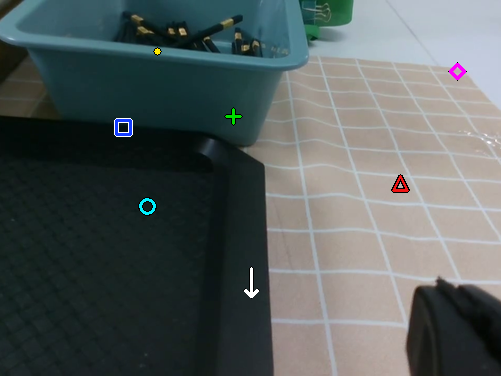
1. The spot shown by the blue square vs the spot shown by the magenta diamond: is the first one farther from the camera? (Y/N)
N
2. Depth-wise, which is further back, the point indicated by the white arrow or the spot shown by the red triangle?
spot shown by the red triangle
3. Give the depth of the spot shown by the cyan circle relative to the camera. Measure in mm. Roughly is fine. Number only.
340
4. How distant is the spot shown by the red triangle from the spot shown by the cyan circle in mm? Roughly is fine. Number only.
210
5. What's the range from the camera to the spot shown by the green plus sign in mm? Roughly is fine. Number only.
392
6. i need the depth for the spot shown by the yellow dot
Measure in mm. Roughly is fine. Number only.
345
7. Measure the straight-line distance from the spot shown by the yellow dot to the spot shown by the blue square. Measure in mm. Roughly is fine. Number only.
80
